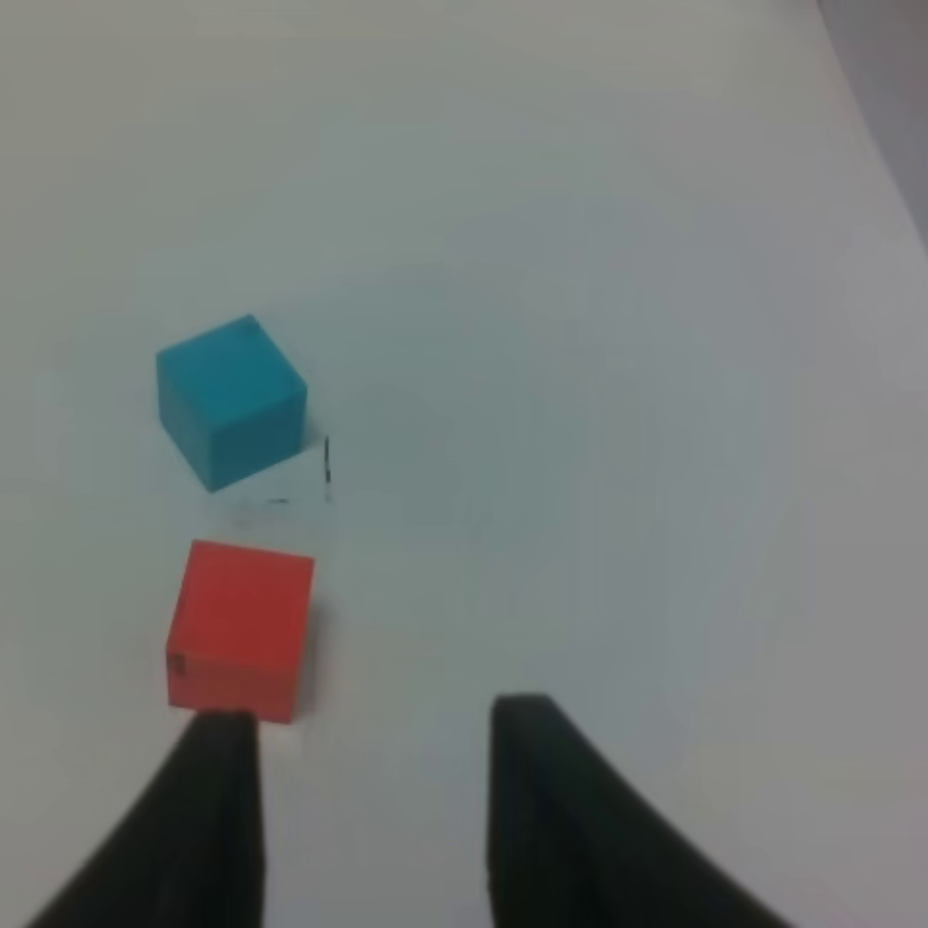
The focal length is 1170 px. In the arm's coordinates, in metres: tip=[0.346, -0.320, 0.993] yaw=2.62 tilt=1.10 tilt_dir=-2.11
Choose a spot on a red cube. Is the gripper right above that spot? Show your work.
Red cube: pixel (240, 613)
Going straight down, the gripper lands: below the picture
Offset right in the picture ≈ -0.012 m
Offset up in the picture ≈ 0.145 m
Picture right, in the arm's axes = (cos(yaw), sin(yaw)) = (cos(2.62), sin(2.62)) = (-0.867, 0.498)
Picture up, in the arm's axes = (-sin(yaw), cos(yaw)) = (-0.498, -0.867)
Move = offset right × picture right + offset up × picture up = -0.012 × (-0.867, 0.498) + 0.145 × (-0.498, -0.867) = (-0.062, -0.132) m
Target = tip + move = (0.346, -0.320) + (-0.062, -0.132) = (0.284, -0.452) m
Length of the move = √((-0.062)² + (-0.132)²) = 0.146 m
Lined up (within 0.02 m)? 0.146 ≥ 0.02, so no
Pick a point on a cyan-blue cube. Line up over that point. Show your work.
Cyan-blue cube: pixel (232, 397)
Going straight down, the gripper lands: below the picture
Offset right in the picture ≈ -0.017 m
Offset up in the picture ≈ 0.232 m
Picture right, in the arm's axes = (cos(yaw), sin(yaw)) = (cos(2.62), sin(2.62)) = (-0.867, 0.498)
Picture up, in the arm's axes = (-sin(yaw), cos(yaw)) = (-0.498, -0.867)
Move = offset right × picture right + offset up × picture up = -0.017 × (-0.867, 0.498) + 0.232 × (-0.498, -0.867) = (-0.101, -0.210) m
Target = tip + move = (0.346, -0.320) + (-0.101, -0.210) = (0.245, -0.530) m
Length of the move = √((-0.101)² + (-0.210)²) = 0.233 m
Lined up before the move (within 0.02 m)? 0.233 ≥ 0.02, so no
